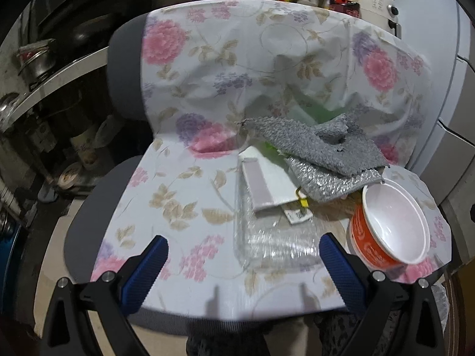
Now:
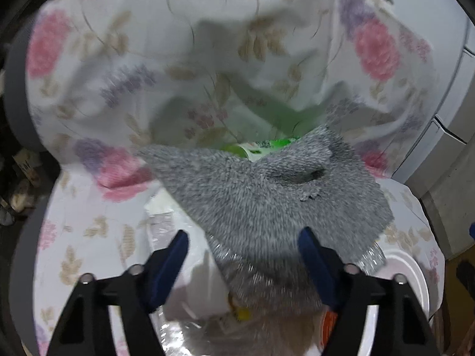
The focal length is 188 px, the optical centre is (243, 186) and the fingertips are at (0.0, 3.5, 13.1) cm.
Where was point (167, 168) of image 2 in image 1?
[267, 124]
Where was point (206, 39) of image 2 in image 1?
[281, 65]
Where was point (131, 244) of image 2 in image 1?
[222, 180]
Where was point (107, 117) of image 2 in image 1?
[214, 100]
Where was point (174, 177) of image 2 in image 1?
[270, 128]
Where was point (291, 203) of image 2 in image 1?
[327, 146]
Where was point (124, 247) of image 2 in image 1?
[217, 182]
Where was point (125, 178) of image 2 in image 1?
[215, 145]
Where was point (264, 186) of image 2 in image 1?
[314, 136]
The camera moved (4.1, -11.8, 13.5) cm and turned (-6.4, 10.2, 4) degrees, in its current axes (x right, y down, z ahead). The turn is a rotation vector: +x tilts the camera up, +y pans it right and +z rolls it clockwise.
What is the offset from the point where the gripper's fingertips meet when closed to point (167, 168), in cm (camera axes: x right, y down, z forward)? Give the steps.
In image 1: (267, 124)
Lens distortion: too large to triangulate
Estimated depth ≈ 14.4 cm
Right of the camera ≈ -6.1 cm
Down from the camera ≈ -1.4 cm
From the fingertips = (right, down, depth) - fingertips = (-6.1, -1.4, 14.4) - (0.0, 3.5, 13.1) = (-6.1, -4.9, 1.3) cm
Between the fingers? no
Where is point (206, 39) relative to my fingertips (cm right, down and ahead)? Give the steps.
In image 1: (281, 65)
Lens distortion: too large to triangulate
Estimated depth ≈ 14.5 cm
Right of the camera ≈ -3.7 cm
Down from the camera ≈ -14.9 cm
From the fingertips = (right, down, depth) - fingertips = (-3.7, -14.9, 14.5) - (0.0, 3.5, 13.1) = (-3.7, -18.4, 1.4) cm
Between the fingers? no
